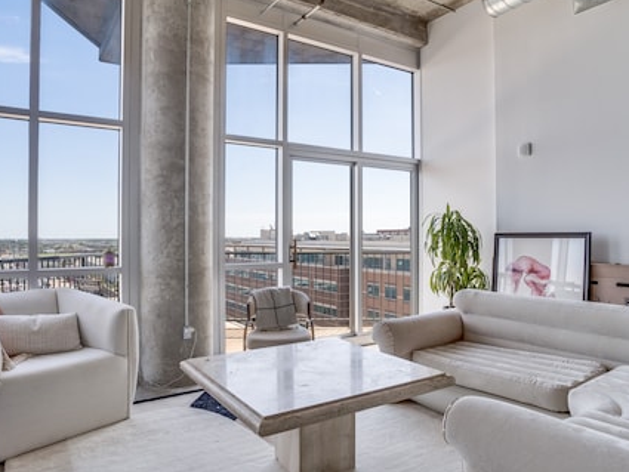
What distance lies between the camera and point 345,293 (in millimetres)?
5388

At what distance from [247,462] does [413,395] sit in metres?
1.00

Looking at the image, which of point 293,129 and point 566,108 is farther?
point 293,129

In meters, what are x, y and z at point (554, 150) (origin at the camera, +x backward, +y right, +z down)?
(-4.29, 2.31, -0.82)

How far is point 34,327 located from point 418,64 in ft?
16.5

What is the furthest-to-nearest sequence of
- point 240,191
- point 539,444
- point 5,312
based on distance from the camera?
point 240,191
point 5,312
point 539,444

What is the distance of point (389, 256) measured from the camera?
222 inches

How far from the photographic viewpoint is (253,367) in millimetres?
2439

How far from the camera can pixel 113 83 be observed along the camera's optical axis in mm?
4094

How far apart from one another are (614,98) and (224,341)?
13.7 feet

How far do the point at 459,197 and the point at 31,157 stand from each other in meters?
4.20

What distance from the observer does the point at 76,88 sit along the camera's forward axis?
394 cm

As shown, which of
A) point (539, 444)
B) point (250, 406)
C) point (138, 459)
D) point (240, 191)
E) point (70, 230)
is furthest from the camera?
point (240, 191)

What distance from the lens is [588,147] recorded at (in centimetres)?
404

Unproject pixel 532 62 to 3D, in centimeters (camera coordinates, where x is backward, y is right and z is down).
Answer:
(-447, 217, -172)

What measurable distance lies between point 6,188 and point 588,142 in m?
4.91

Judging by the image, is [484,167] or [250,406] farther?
[484,167]

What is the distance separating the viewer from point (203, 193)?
3.98m

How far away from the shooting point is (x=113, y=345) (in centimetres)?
302

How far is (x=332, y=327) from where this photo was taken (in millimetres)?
5321

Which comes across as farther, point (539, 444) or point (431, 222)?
point (431, 222)

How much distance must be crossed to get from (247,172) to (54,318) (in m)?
2.24

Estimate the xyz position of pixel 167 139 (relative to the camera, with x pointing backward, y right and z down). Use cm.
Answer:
(-383, -120, -79)
